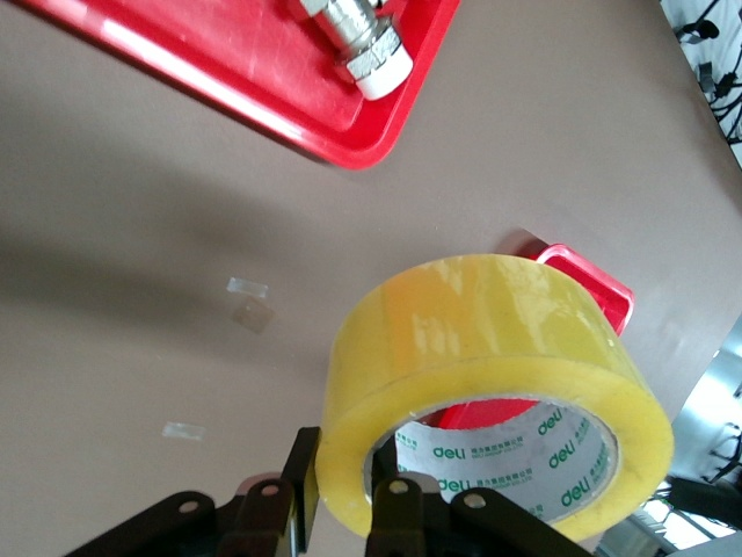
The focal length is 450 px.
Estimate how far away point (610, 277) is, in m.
0.581
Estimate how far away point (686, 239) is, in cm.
72.0
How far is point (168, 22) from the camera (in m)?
0.261
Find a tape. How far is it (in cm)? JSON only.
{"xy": [470, 327], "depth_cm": 12.2}
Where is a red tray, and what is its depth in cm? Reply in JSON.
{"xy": [256, 63], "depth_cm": 29.3}
